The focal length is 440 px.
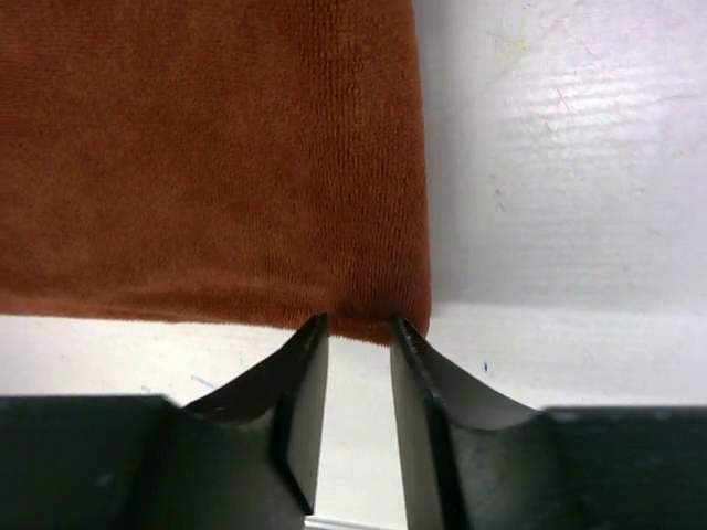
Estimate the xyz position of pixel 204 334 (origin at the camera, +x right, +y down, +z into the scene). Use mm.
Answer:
(-71, 28, 197)

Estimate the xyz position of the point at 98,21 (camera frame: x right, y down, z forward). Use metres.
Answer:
(-0.068, -0.065, 0.111)

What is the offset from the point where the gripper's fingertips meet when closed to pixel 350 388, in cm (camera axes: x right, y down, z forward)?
(-0.4, 3.5, 5.0)

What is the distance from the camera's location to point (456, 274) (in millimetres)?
150

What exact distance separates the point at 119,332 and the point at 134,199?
0.320ft

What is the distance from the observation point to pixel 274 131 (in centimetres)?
11.8

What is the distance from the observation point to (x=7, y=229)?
15.9cm

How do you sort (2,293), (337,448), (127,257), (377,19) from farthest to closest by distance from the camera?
(337,448), (2,293), (127,257), (377,19)

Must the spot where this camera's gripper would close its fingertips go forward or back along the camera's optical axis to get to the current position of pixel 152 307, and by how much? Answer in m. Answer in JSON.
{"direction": "forward", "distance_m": 0.021}

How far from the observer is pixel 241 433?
0.051 m

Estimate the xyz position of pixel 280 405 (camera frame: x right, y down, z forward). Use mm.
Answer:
(-14, 23, 75)

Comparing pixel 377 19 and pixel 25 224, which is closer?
pixel 377 19

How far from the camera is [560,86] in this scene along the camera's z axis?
110mm

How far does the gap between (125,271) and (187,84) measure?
77 millimetres

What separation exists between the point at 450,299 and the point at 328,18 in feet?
0.323

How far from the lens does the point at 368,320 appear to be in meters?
0.154

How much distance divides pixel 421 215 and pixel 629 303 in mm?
79

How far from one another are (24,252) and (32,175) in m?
0.039

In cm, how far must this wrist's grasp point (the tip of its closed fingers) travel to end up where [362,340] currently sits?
1.7

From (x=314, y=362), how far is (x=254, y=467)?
0.060m

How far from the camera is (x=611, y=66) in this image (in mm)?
105

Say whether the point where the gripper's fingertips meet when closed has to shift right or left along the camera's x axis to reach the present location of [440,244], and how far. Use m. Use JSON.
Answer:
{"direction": "right", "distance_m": 0.027}

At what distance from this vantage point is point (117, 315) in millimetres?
181

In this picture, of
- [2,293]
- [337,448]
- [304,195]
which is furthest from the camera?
[337,448]

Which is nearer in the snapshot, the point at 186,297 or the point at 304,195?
the point at 304,195

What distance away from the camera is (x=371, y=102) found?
0.108 metres

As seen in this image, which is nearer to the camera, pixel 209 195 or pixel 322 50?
pixel 322 50
